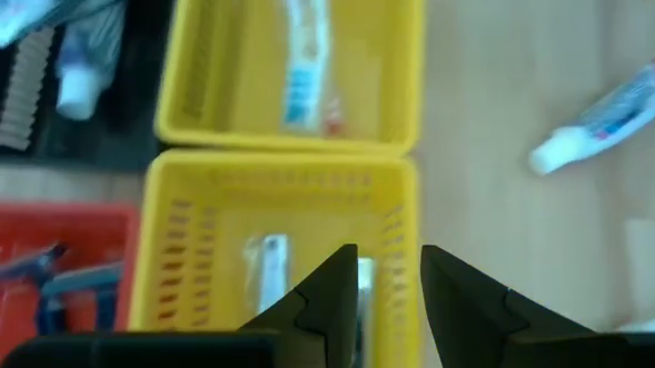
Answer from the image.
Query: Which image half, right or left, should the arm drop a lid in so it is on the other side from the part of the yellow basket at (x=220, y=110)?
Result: right
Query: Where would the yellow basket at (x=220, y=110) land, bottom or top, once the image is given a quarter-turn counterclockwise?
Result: bottom
